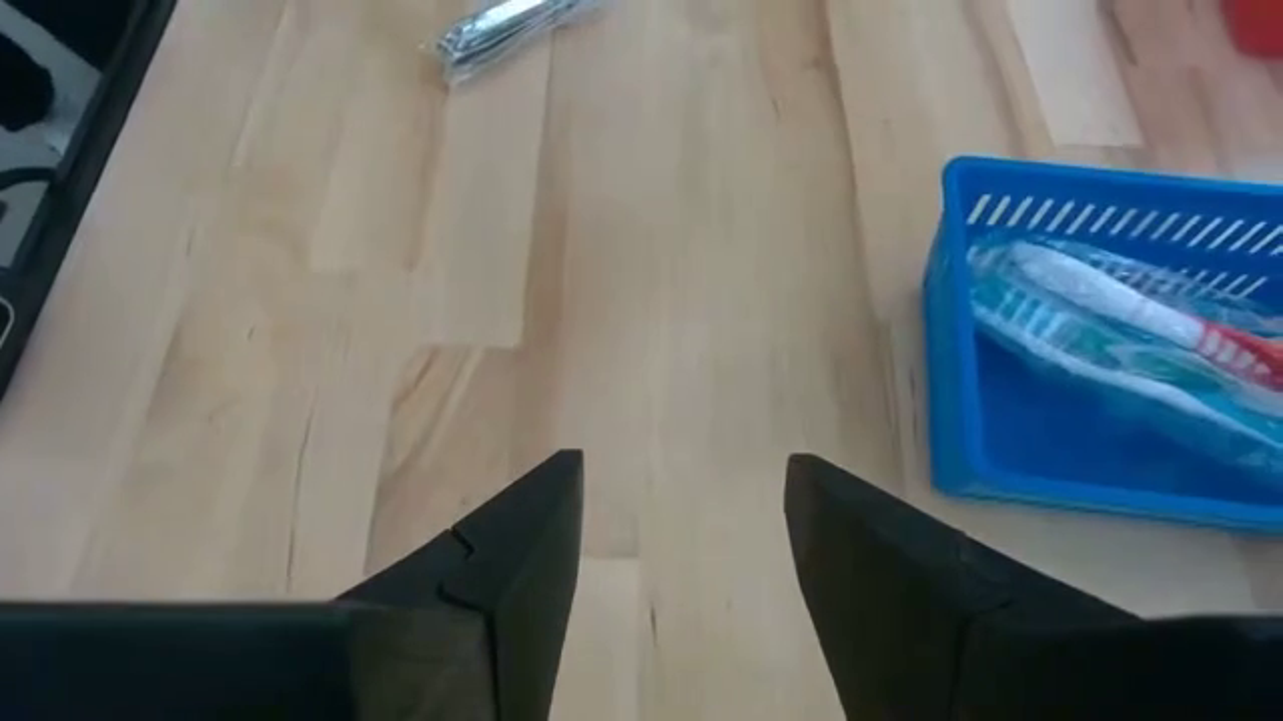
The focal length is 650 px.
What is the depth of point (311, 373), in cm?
24.5
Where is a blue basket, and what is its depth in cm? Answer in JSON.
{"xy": [1017, 451], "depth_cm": 23.1}
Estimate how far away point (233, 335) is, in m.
0.252
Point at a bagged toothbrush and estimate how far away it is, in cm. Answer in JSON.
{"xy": [1177, 369], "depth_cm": 19.6}
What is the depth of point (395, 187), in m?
0.281
